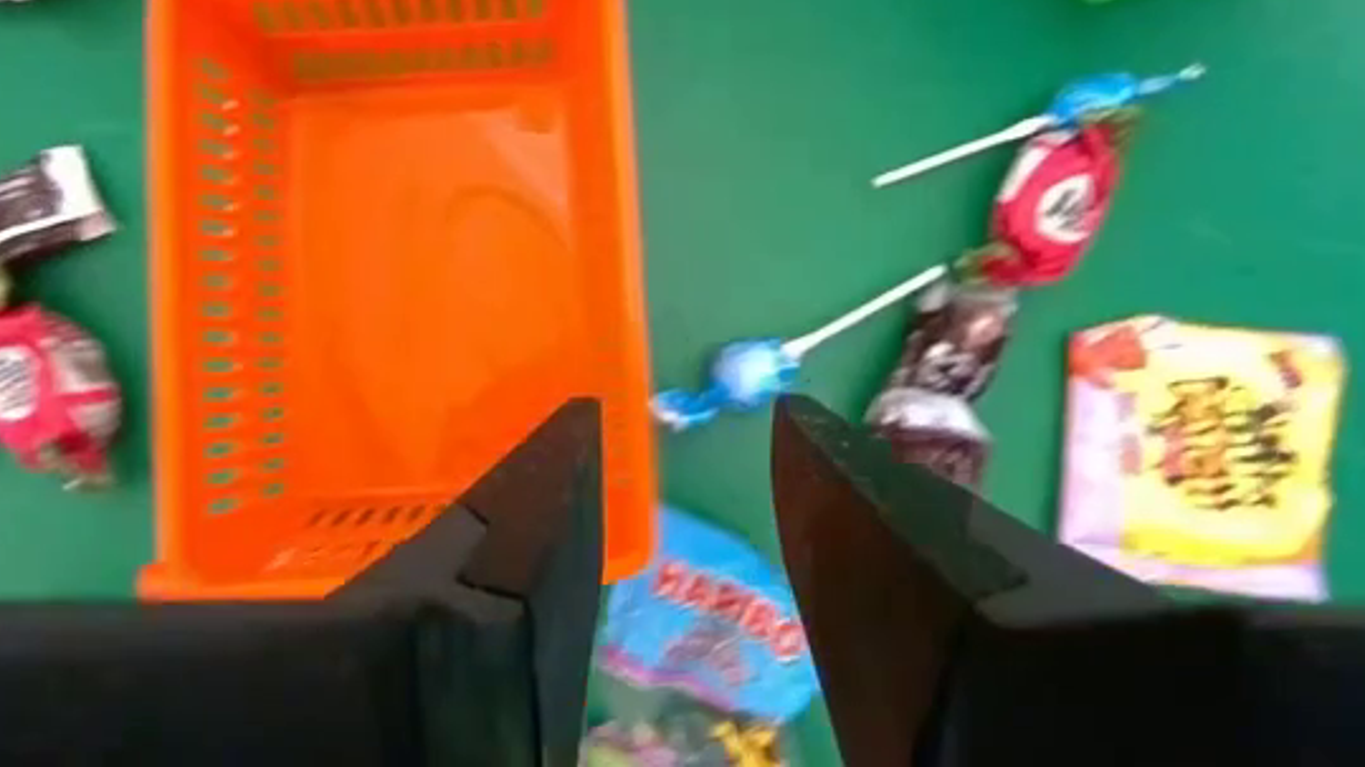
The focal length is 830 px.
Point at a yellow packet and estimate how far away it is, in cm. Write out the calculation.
Pixel: (1206, 444)
Edges: (1061, 441), (1331, 467)
Apparent size = sqrt((1331 - 1061)**2 + (467 - 441)**2) = 271 px
Physical size ~ 8.0 cm
Depth = focal length * physical size / apparent size = 830 * 8.0 / 271 = 24.5 cm
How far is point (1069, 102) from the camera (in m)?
0.244
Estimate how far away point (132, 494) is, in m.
0.242
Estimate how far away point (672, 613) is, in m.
0.229
